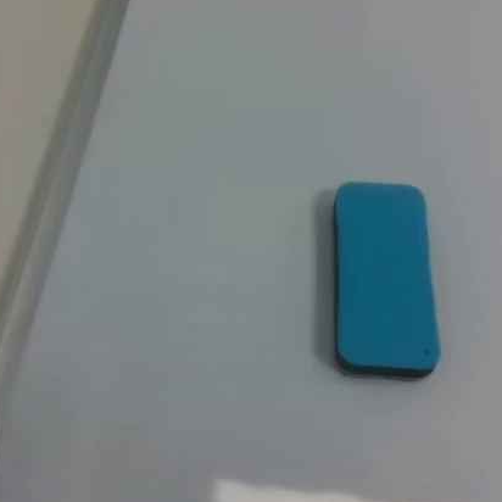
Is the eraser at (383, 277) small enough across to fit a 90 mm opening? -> yes
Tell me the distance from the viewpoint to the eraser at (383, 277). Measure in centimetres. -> 37 cm
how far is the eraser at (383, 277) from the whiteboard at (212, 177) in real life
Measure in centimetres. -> 11 cm
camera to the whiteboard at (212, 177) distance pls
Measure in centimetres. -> 41 cm
